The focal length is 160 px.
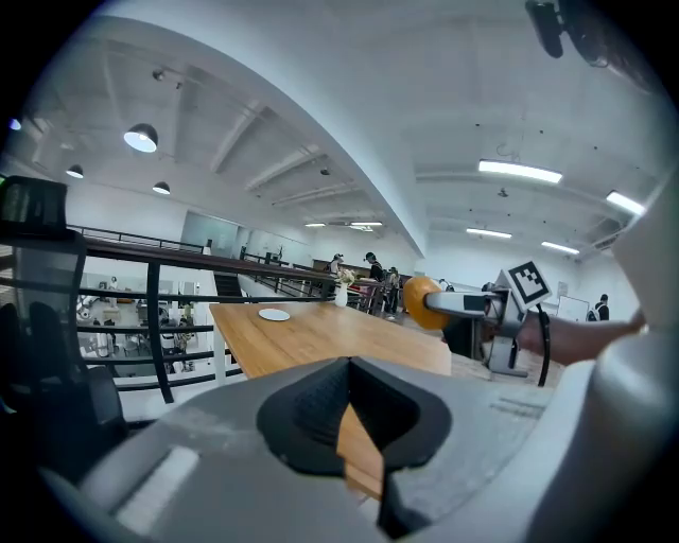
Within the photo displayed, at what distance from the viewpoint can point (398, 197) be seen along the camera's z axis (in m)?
2.40

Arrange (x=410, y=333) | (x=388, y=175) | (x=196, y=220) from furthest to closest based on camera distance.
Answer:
(x=196, y=220), (x=388, y=175), (x=410, y=333)

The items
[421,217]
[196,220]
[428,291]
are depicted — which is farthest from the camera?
[196,220]

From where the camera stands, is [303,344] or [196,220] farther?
[196,220]

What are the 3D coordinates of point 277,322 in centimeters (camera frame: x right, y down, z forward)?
(-29.6, 22.3, 68.5)

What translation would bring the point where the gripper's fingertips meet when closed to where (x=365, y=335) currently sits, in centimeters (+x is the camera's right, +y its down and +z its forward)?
(10.8, 25.8, 66.4)

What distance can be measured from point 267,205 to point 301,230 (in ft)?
6.00

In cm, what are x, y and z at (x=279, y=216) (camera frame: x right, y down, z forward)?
(-263.3, -240.5, 624.3)

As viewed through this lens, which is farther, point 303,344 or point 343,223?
point 343,223

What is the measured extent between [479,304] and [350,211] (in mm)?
5870

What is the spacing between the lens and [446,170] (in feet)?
8.28

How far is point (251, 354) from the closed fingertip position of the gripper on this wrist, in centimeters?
44.3

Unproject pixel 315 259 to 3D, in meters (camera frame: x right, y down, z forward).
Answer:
(-1.149, -0.637, 6.776)

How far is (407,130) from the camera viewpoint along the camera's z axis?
6.372 feet

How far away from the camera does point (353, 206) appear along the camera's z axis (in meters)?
5.13

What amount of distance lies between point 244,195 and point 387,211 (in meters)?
5.90

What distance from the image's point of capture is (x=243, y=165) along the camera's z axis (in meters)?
3.93

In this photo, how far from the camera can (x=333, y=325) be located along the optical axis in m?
0.83

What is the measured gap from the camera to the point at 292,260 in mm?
6280

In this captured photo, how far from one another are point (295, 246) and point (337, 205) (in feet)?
7.87

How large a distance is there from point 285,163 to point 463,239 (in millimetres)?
5795

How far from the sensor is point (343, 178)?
3839 mm

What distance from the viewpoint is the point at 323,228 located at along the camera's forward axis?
6870mm

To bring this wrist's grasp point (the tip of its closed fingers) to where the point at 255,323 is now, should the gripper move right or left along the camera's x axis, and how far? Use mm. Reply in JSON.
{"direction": "left", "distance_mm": 373}

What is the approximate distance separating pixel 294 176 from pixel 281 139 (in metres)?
1.40

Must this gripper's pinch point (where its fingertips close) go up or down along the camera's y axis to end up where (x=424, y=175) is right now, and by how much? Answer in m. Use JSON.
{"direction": "up", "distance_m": 2.086}

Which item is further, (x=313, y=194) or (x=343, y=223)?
(x=343, y=223)
